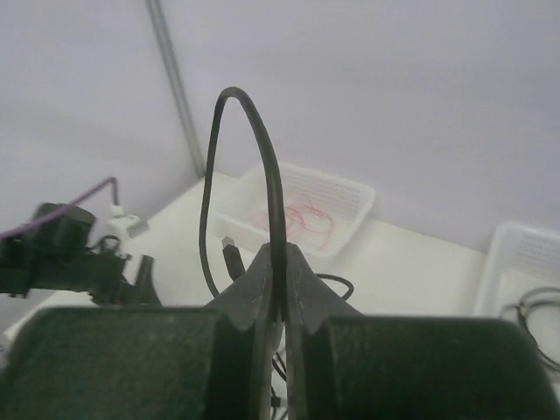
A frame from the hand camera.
Taking depth into account, what's the distance between point (x=467, y=266) and point (x=430, y=178) in metres? Reply in plain English.
Answer:
approx 0.231 m
Depth-wise, which is further back, point (x=467, y=266) or point (x=37, y=71)? Reply in plain English.
Answer:
Point (x=467, y=266) is further.
What's the z-distance of point (x=227, y=119) from the camera in metres? Reply in plain English.
Answer:
Somewhere near 1.013 m.
Straight-line distance, point (x=37, y=71) to point (x=395, y=112) in metres? Reply in plain English.
Answer:
About 0.739 m apart.
